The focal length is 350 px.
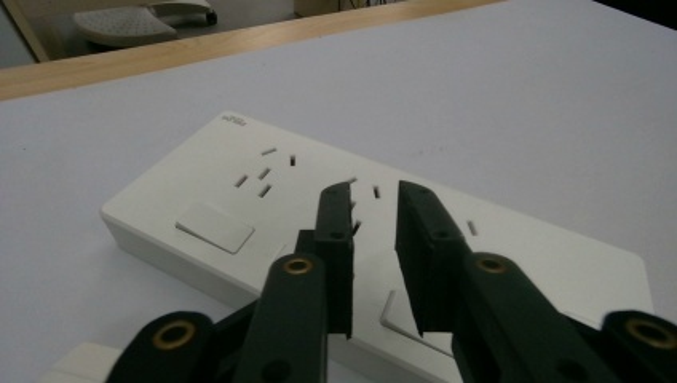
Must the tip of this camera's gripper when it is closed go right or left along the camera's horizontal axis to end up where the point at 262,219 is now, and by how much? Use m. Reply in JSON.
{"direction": "left", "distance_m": 0.041}

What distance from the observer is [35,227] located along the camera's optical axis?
163 mm

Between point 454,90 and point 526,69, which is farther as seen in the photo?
point 526,69

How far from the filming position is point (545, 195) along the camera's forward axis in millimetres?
199

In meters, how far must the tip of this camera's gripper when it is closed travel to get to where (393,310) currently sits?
0.035

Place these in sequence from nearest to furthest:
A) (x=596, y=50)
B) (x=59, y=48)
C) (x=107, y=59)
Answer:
(x=107, y=59)
(x=596, y=50)
(x=59, y=48)

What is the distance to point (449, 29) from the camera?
0.361m

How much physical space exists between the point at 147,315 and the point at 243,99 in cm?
15.9

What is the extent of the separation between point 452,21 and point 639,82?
0.183 meters

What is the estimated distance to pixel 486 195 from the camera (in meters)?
0.196

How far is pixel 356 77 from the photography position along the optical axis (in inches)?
11.01

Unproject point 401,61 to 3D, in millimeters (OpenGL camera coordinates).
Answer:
(55, 115, -304)

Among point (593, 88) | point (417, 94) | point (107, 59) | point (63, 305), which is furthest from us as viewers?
point (107, 59)

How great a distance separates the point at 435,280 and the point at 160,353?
0.054m

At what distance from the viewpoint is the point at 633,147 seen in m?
0.236

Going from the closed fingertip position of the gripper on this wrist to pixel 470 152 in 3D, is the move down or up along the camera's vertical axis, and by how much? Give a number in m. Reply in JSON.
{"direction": "up", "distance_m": 0.033}

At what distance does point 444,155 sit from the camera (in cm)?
21.8

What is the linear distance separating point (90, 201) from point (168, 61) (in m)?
0.190

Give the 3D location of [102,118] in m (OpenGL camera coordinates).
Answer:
(-0.153, 0.047, -0.222)

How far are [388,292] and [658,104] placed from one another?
1.003ft

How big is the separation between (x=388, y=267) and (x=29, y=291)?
0.148m

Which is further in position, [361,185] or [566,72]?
[566,72]

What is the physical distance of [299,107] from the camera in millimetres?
245

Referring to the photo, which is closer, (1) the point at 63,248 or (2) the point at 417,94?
(1) the point at 63,248

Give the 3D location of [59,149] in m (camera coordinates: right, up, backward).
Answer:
(-0.163, 0.025, -0.201)

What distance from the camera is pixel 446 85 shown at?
0.915ft

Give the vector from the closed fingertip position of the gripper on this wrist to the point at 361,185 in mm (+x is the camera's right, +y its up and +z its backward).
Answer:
(1, 10, -47)
